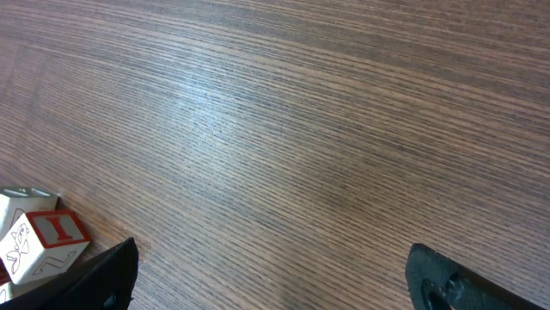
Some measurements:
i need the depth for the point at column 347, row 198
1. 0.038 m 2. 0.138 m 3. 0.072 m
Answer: 2
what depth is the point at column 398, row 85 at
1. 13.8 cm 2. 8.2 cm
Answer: 1
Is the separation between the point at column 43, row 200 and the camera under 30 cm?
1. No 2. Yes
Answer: 2
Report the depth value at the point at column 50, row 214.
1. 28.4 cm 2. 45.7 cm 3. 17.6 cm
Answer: 3
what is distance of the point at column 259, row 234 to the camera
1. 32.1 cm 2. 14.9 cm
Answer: 2
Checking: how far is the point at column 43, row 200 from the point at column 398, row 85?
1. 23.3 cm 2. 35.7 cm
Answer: 1
